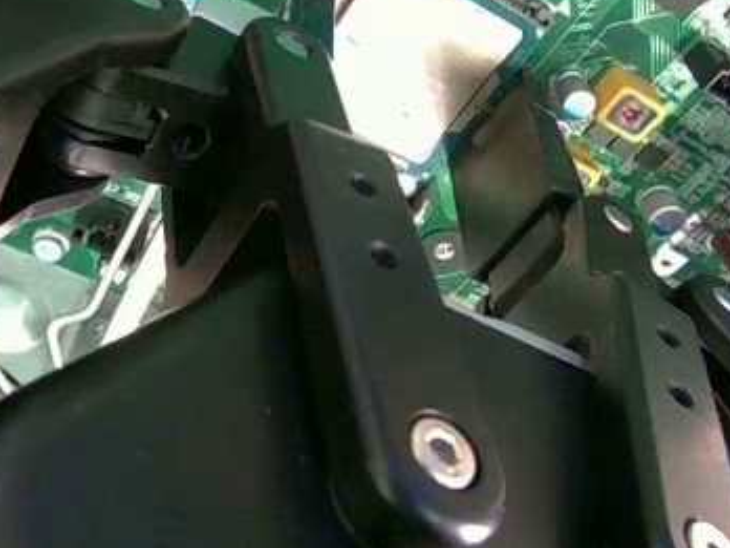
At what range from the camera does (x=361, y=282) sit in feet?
0.260

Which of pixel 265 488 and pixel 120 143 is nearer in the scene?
pixel 265 488

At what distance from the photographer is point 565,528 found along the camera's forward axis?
79 mm

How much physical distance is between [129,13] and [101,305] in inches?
4.21

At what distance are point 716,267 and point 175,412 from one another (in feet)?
0.520

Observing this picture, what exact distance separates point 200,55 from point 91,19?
20mm

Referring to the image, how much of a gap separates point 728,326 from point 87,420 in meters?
0.093

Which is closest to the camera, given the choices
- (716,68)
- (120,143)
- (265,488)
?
(265,488)

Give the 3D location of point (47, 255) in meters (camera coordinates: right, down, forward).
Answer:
(-0.071, -0.004, 0.184)

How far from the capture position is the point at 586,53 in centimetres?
15.5

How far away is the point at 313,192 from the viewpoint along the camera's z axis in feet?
0.283

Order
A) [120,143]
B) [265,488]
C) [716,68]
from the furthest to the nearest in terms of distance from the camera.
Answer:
[716,68] → [120,143] → [265,488]

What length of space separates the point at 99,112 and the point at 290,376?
51mm

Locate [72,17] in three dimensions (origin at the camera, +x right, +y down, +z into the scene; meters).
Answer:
(-0.034, -0.030, 0.095)

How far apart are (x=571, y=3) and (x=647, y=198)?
49 millimetres

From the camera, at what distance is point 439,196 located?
0.179 m

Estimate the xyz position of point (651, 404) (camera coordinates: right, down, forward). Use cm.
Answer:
(3.0, 1.4, 9.0)

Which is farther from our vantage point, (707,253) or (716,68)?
(707,253)

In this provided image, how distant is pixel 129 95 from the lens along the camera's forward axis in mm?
105

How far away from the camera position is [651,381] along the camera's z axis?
0.305ft

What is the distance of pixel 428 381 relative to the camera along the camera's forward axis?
7.4 centimetres

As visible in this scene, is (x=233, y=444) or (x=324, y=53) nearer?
(x=233, y=444)

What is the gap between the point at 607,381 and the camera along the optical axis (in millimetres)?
96
